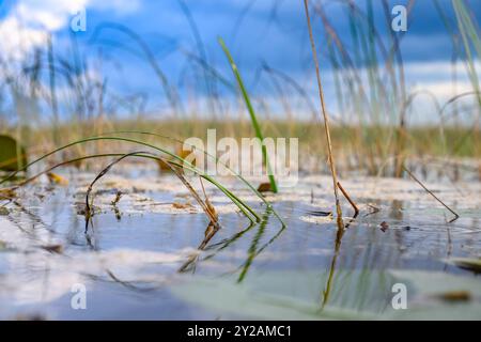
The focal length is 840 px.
1. Next: the dried leaf at (455, 296) or the twig in water at (432, 195), which is closer to the camera? Tell me briefly.
Looks like the dried leaf.
